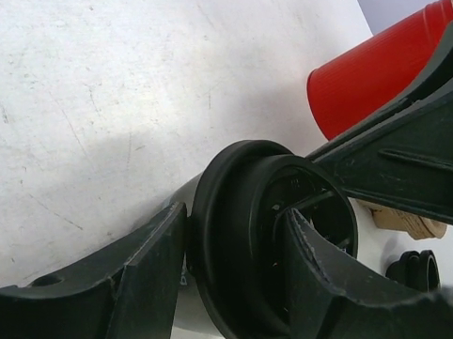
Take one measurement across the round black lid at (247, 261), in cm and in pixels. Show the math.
True span: about 7.3 cm
Edges: (211, 320), (311, 163)
Apparent span = sqrt((311 - 211)^2 + (320 - 163)^2) = 186 px
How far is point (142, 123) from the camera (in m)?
0.237
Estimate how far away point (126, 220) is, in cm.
21.1
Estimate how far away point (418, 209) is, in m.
0.164
